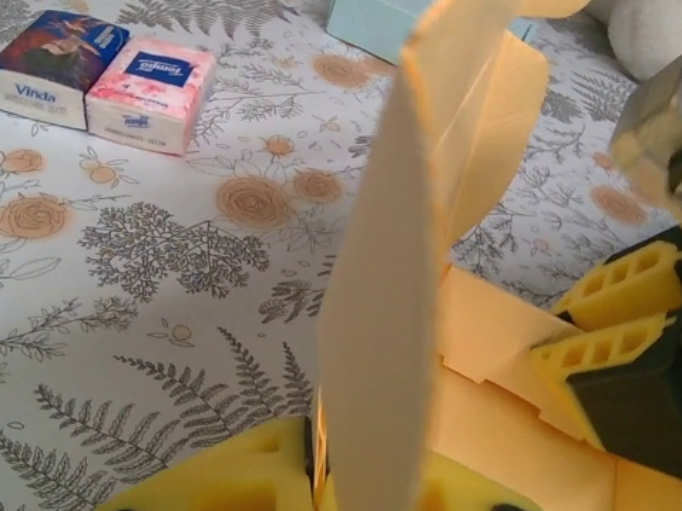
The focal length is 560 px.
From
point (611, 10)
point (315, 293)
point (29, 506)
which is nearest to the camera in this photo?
point (29, 506)

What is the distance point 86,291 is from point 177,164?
0.315 ft

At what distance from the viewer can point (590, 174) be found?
0.416 m

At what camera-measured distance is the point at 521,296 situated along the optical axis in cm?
30.3

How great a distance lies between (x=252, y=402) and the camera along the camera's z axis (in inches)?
8.48

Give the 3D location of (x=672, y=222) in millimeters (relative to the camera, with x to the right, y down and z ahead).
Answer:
(233, -23, 403)

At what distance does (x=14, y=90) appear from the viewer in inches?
10.68

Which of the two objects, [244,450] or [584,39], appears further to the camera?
[584,39]

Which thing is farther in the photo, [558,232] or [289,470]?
[558,232]

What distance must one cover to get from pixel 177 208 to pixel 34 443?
128mm

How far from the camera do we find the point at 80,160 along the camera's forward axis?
0.274 meters

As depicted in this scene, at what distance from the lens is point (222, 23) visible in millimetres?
416

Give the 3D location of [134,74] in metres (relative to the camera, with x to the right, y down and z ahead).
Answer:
(-0.111, -0.097, 0.289)

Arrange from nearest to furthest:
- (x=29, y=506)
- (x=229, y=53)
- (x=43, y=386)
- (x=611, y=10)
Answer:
(x=29, y=506), (x=43, y=386), (x=229, y=53), (x=611, y=10)

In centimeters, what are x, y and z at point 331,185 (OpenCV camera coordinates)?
(-0.6, -4.0, 32.0)

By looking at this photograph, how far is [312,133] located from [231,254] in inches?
4.76

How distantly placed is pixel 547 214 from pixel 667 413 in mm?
205

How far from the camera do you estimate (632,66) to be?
1.843 ft

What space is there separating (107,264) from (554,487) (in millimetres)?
197

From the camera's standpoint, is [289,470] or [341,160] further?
[341,160]

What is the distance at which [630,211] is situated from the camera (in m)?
0.397

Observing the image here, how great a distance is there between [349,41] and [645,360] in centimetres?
35.4

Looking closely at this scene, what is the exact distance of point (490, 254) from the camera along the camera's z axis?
1.049ft
